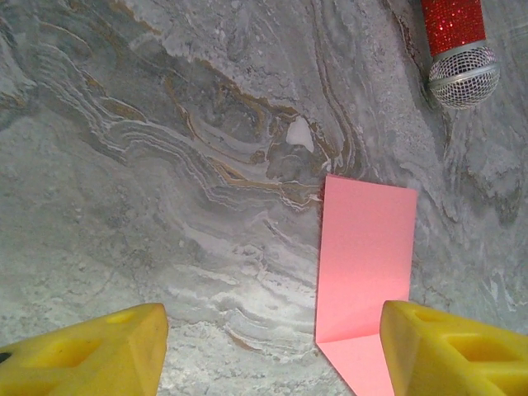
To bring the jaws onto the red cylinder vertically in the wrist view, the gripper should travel 8.9 centimeters up.
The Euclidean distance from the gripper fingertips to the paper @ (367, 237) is 14.3 centimeters.
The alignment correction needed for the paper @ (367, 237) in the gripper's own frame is 6.5 centimeters right and 4.7 centimeters down.
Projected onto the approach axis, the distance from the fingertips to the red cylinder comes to 21.2 centimeters.
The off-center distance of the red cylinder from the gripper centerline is 13.8 centimeters right.
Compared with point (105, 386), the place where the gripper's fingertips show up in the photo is higher.
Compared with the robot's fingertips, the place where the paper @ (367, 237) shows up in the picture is higher.
